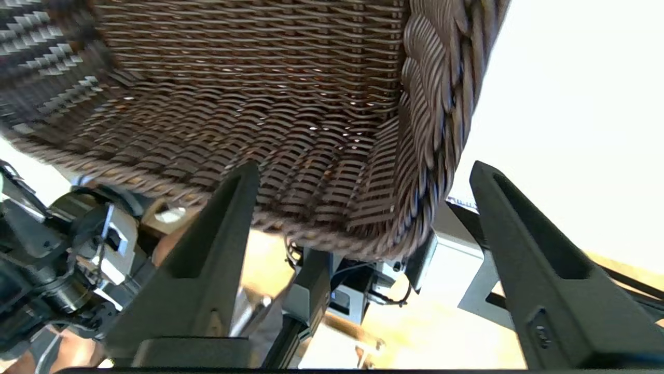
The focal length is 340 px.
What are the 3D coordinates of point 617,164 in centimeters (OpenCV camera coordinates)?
(36.9, -3.9, 36.8)

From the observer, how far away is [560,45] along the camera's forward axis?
30.4 centimetres

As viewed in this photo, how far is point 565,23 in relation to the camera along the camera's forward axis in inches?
11.46

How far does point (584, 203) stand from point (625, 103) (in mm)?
136

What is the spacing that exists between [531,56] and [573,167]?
0.522 feet

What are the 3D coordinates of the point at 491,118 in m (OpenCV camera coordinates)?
(0.217, -0.092, 0.371)

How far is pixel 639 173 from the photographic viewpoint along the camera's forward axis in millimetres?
369

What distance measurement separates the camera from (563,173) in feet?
1.28

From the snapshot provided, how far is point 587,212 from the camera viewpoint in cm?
41.4

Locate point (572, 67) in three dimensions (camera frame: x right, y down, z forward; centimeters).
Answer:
(27.0, -13.1, 31.4)

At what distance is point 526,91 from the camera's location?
342mm

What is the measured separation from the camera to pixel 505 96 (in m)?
0.35

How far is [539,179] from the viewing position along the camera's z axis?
0.40 metres

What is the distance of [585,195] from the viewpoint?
1.315ft

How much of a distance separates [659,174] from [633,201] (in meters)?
0.04
